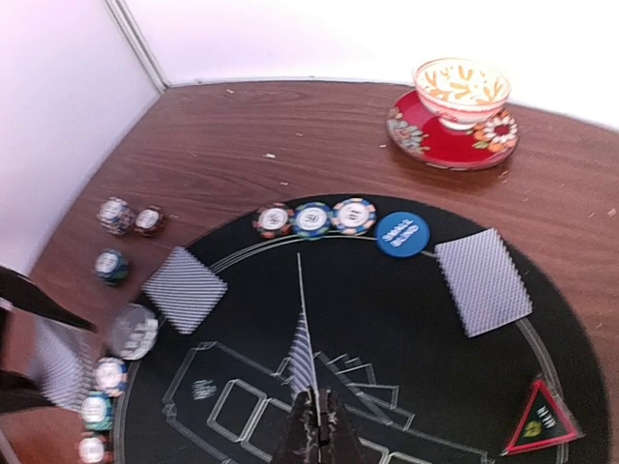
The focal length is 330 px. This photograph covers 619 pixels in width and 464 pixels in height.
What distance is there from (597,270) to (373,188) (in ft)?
0.81

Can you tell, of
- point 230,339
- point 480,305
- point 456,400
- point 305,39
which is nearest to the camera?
point 456,400

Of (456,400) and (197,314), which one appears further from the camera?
(197,314)

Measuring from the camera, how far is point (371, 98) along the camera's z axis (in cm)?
42.9

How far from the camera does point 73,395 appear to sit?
0.491 feet

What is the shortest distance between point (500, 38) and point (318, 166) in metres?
0.30

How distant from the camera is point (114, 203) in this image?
389 millimetres

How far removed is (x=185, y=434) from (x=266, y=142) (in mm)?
352

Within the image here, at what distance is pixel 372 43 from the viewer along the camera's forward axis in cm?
41.9

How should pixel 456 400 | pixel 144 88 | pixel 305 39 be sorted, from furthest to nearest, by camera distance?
pixel 144 88
pixel 305 39
pixel 456 400

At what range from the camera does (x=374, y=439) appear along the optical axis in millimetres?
207

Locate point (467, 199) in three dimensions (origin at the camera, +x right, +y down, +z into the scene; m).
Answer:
(0.155, -0.029, 0.306)

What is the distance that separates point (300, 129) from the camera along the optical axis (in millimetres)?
422

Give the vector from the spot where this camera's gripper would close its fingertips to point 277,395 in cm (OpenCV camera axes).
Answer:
(-3.2, 8.0, 14.9)

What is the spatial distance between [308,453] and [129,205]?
1.491 feet

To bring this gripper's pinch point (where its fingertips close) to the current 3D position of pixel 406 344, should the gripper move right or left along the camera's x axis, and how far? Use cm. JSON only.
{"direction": "right", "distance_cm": 7.2}

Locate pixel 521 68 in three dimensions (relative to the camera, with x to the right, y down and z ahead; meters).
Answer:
(0.280, -0.217, 0.345)

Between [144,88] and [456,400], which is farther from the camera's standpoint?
[144,88]

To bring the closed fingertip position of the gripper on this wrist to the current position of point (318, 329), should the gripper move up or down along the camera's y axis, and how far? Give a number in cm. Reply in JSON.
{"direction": "down", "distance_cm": 2.9}

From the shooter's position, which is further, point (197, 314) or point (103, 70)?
point (103, 70)

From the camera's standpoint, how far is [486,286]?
0.816 ft

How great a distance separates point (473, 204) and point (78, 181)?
66.8 cm

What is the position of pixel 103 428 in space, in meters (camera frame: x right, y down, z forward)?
(-0.210, 0.199, 0.237)

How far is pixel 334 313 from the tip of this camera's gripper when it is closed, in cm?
18.0

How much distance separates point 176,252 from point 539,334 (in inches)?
14.40

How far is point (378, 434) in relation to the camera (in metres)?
0.21

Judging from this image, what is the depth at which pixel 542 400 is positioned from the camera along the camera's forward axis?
18.4cm
